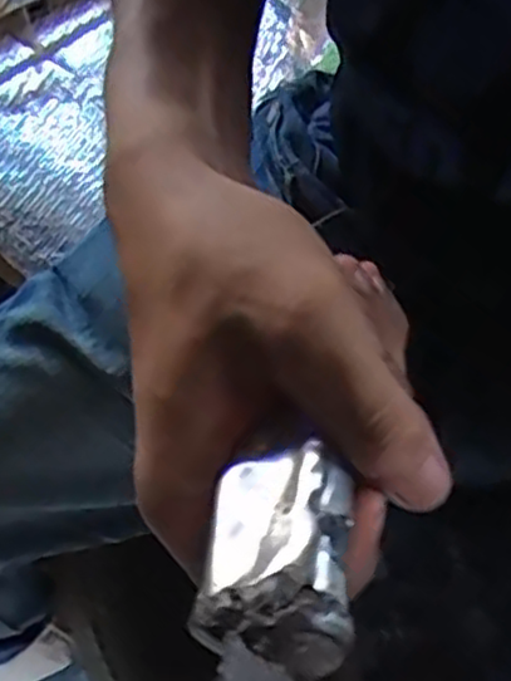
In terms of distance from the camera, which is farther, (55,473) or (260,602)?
(55,473)

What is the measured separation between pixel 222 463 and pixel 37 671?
0.681 meters

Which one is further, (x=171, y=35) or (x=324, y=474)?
(x=171, y=35)

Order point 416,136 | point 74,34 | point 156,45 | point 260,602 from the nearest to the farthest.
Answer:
1. point 260,602
2. point 156,45
3. point 416,136
4. point 74,34

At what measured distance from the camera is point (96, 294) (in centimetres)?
47.5

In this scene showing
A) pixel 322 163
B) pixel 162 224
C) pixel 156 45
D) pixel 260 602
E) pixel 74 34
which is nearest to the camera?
pixel 260 602

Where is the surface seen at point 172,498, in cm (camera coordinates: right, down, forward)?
(-2.0, 3.8, 20.0)

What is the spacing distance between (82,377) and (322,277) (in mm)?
293

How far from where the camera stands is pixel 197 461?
20.0 centimetres

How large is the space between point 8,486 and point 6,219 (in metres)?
0.246

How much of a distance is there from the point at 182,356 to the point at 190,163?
0.056 meters

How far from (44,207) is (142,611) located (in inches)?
13.30

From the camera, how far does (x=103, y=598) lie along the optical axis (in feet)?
2.232

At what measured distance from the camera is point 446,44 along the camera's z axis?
0.300 m

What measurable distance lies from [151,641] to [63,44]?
48.6cm

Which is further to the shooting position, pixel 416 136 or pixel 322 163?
pixel 322 163

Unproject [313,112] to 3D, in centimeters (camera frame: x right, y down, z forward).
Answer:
(3.2, -12.8, 48.3)

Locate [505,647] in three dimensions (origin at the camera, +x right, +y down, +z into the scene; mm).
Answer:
(120, 148, 402)

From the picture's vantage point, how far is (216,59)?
0.909 feet

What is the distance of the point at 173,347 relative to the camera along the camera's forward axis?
0.660 feet

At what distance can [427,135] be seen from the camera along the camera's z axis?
323mm

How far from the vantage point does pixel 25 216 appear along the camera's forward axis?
62.9 centimetres

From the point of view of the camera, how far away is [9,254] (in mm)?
618
